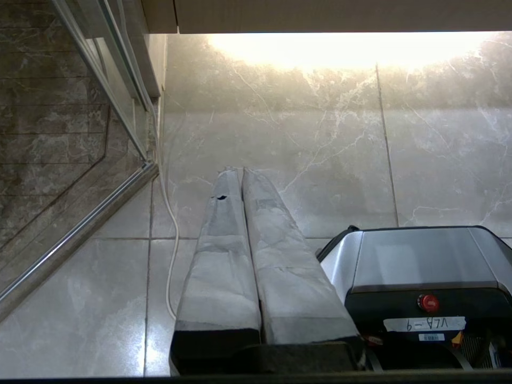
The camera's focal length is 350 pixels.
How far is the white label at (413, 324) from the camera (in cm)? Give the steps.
Physical size ≈ 12.8 cm
Endpoints: (384, 325), (465, 323)
Size in pixels = √((465 - 384)² + (325 - 323)²) = 81 px
Depth = focal length × physical size / size in pixels = 350 × 12.8 / 81 = 55.3 cm
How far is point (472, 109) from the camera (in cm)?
88.5
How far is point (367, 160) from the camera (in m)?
0.86
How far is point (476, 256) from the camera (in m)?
0.55
